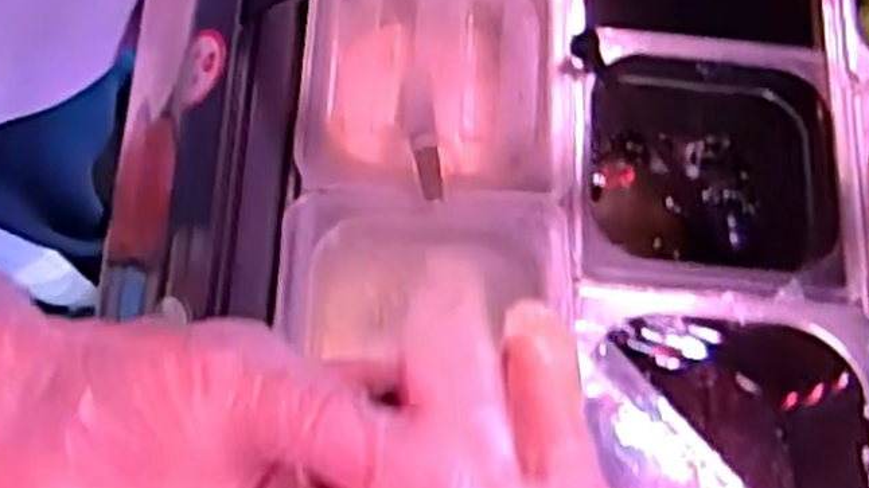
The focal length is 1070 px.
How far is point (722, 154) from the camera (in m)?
0.62
